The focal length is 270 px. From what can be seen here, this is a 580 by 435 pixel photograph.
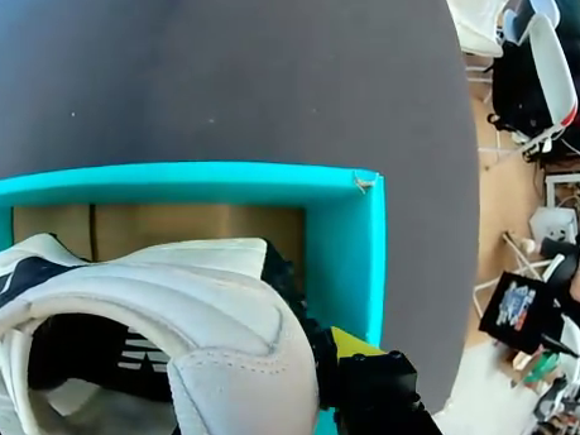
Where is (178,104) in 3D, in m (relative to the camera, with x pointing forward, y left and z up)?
(0.228, 0.109, 0.110)

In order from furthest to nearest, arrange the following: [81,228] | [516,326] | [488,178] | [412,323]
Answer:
[488,178] → [516,326] → [412,323] → [81,228]

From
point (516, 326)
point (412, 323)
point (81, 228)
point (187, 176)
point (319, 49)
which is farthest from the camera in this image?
point (516, 326)

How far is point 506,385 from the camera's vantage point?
130.9 centimetres

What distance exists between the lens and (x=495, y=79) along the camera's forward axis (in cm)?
69.5

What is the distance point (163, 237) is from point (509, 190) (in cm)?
176.1

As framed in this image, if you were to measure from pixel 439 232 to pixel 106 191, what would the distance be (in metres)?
0.32

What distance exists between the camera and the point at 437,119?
0.27m

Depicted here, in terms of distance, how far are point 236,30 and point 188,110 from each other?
10.5cm

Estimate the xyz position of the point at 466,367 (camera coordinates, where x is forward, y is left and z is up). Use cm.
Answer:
(120.5, -109.4, -93.6)

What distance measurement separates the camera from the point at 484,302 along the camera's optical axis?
1.19 meters

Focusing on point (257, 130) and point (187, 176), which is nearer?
point (187, 176)

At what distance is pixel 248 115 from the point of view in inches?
9.40

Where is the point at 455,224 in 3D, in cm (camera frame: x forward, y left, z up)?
(27.9, -19.9, -0.7)

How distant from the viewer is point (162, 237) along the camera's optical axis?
22.2 cm

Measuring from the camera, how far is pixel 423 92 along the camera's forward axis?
26.9 cm

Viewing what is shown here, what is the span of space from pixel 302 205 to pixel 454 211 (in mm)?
196

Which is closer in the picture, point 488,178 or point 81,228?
point 81,228

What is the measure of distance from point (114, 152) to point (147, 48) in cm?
12.0

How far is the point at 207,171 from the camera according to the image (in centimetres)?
10.2

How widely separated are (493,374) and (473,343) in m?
0.54

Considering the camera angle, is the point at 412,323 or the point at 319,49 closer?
the point at 319,49

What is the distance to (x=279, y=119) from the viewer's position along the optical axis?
0.24 meters
